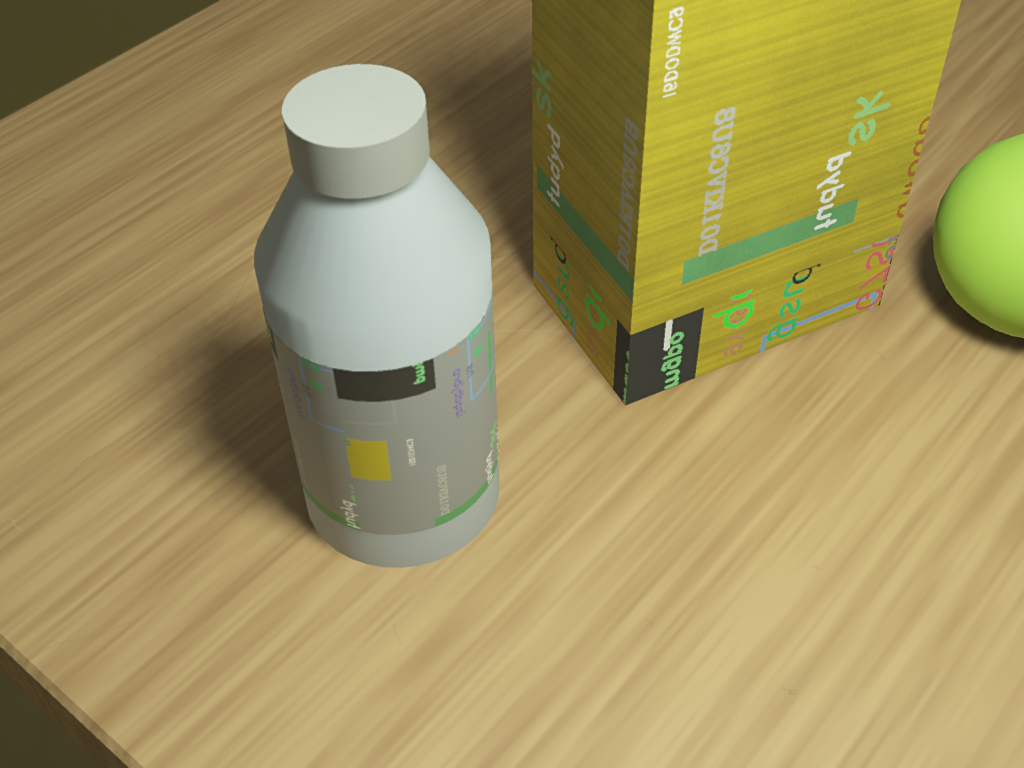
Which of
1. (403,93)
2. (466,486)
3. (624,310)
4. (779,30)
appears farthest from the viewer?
(624,310)

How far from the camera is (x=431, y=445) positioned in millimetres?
309

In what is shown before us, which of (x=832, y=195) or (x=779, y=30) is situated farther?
(x=832, y=195)

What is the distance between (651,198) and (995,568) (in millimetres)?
135

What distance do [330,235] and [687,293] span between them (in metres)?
0.123

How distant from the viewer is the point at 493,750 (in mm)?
306

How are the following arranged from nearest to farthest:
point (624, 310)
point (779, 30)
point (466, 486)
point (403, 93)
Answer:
point (403, 93) < point (779, 30) < point (466, 486) < point (624, 310)

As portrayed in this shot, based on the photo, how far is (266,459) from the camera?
1.210 feet

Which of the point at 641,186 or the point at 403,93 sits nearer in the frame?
the point at 403,93

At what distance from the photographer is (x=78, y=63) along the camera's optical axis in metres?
2.132

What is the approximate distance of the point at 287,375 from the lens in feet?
0.990

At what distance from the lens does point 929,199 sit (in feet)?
1.457

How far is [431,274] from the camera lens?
0.911ft

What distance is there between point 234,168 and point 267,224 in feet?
0.601

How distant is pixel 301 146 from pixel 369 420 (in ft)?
0.227

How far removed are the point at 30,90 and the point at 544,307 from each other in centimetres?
190.6

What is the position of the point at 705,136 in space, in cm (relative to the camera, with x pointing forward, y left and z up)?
(31.8, -4.8, 6.2)

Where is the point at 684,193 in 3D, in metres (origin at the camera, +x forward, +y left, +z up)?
(0.329, -0.044, 0.049)

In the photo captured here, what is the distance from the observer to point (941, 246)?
38.4cm

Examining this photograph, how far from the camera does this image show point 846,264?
1.258 feet

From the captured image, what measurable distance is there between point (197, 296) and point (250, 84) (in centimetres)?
12.1

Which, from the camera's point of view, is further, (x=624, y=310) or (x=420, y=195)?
(x=624, y=310)

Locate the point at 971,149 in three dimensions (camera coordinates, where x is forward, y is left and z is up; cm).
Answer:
(46.3, -16.7, 8.5)
